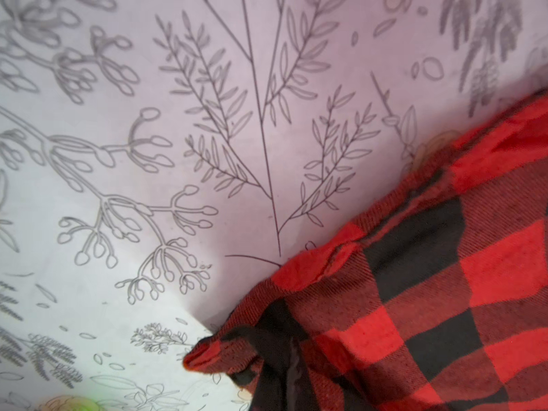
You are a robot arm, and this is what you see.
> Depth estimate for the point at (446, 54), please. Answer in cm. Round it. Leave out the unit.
7
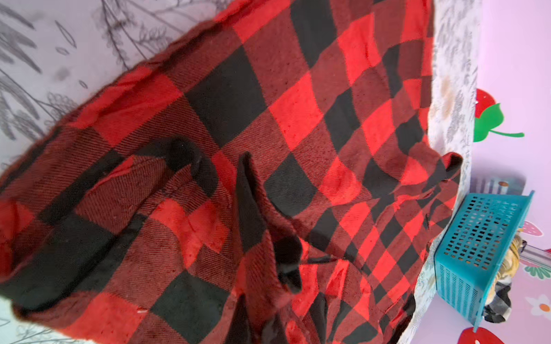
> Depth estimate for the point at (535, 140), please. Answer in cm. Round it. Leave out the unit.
50
